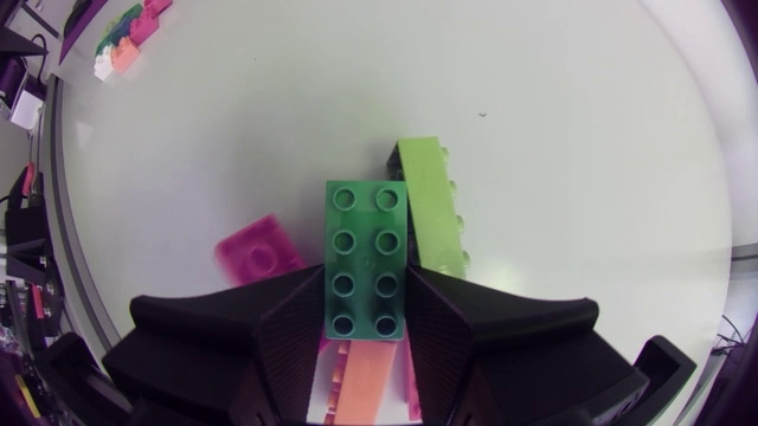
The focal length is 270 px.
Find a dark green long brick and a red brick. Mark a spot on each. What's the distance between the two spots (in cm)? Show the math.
Dark green long brick: pixel (367, 257), depth ~ 10.1 cm
Red brick: pixel (261, 251), depth ~ 11.8 cm
Difference in the image plane ~ 5.0 cm
Depth difference = 11.8 - 10.1 = 1.7 cm
Total distance = sqrt(difference in the image plane**2 + depth difference**2) = sqrt(5.0**2 + 1.7**2) = 5.3 cm
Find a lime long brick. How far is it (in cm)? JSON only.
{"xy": [434, 202], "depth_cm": 10.7}
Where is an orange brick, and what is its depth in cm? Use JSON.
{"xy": [361, 378], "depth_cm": 9.8}
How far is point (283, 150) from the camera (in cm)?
14.6
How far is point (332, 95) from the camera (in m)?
0.151
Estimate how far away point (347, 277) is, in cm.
10.1
